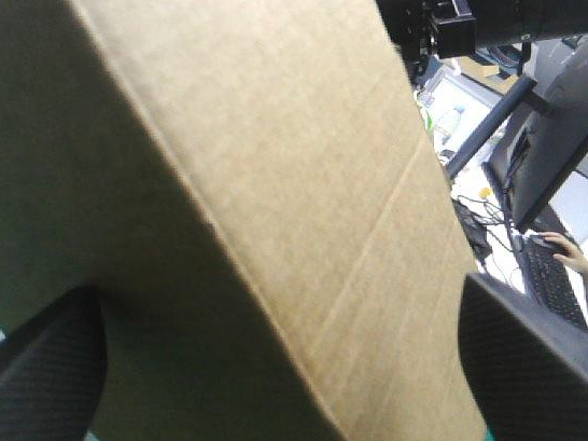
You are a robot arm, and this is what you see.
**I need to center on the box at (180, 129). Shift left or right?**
left

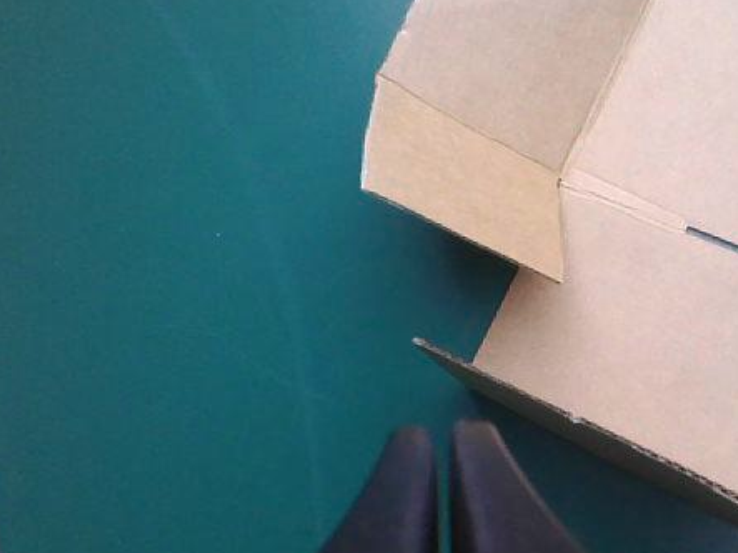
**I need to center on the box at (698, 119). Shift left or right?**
right

